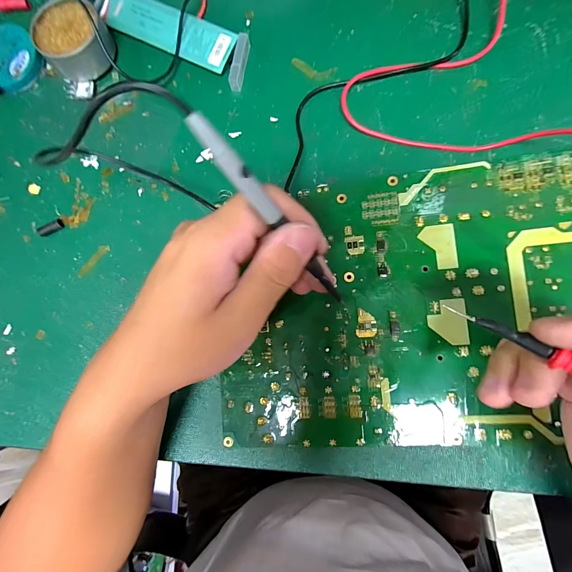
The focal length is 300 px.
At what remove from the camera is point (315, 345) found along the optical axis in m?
0.230

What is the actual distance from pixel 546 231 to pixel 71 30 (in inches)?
16.92

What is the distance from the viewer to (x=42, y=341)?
28.0 cm

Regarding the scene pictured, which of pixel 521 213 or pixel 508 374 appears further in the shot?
pixel 521 213

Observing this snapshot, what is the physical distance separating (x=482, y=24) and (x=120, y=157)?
355mm

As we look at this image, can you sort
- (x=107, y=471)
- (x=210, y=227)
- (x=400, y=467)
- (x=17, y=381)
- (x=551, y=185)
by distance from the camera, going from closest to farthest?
1. (x=210, y=227)
2. (x=107, y=471)
3. (x=551, y=185)
4. (x=400, y=467)
5. (x=17, y=381)

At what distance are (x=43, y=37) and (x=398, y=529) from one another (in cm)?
58.3

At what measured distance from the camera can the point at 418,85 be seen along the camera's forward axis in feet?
0.931

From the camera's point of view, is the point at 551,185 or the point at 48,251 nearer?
the point at 551,185

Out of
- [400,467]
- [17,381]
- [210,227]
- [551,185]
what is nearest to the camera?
[210,227]

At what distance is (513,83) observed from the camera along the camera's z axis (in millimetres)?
277

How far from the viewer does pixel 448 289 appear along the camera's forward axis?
21.9 cm

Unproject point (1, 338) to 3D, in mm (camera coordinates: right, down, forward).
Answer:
(-268, 50, 283)

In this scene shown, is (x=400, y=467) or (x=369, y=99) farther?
(x=369, y=99)

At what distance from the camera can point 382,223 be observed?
23.2 centimetres

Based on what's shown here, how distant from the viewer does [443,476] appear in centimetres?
24.6

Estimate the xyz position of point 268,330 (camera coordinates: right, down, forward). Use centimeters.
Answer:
(-1.3, 3.5, 23.7)

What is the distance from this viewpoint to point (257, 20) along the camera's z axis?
0.304 meters

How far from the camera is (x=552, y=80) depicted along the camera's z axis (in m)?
0.276

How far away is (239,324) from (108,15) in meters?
0.359

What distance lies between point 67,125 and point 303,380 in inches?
13.18

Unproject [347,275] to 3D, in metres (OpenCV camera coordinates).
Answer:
(0.047, -0.008, 0.233)

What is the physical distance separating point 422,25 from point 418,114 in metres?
0.086
